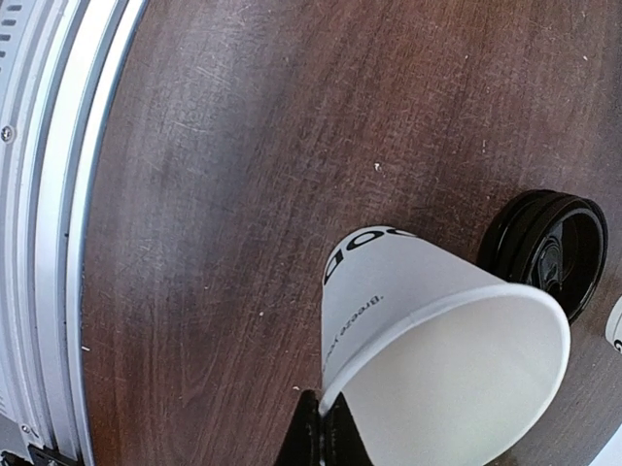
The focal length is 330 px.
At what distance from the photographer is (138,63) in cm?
14.7

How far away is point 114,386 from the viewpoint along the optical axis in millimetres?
193

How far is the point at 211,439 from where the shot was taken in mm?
210

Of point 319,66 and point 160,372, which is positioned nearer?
point 319,66

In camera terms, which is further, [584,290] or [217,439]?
[217,439]

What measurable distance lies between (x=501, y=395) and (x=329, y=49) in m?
0.18

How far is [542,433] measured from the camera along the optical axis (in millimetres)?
258

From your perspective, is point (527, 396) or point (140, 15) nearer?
point (527, 396)

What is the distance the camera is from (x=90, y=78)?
14.4cm

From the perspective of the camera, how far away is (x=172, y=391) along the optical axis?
0.645 ft

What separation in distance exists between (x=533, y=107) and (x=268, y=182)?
0.17m

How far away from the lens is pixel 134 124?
15.5 centimetres

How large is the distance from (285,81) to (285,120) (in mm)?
21

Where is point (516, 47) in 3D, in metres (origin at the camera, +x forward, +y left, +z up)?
(0.163, -0.129, 0.118)

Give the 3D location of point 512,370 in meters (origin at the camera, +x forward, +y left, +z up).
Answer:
(0.103, -0.075, -0.053)

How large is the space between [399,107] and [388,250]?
3.25 inches

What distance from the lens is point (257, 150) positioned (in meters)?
0.17

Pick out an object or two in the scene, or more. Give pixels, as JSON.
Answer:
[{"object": "takeout coffee cup", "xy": [428, 330]}]
